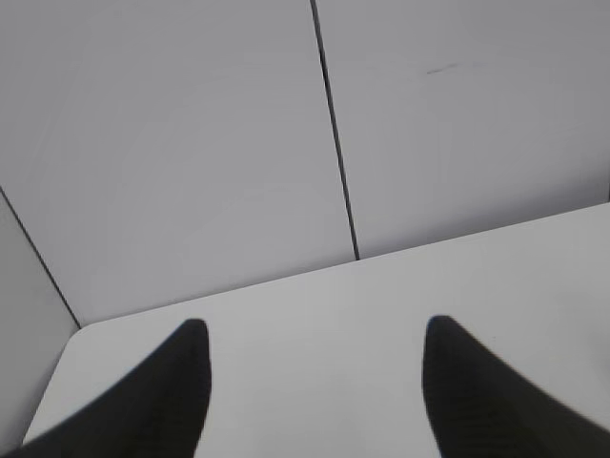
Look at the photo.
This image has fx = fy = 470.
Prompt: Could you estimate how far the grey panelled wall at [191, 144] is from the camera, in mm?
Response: 521

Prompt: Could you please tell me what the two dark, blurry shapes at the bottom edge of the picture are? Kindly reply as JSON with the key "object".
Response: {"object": "gripper fingers"}

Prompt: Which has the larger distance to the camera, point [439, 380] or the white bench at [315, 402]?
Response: white bench at [315, 402]

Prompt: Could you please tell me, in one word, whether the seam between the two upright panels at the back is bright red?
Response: Dark

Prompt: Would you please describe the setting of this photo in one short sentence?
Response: It shows a plain, empty white surface in front of grey panels.

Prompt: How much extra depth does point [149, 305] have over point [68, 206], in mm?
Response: 83

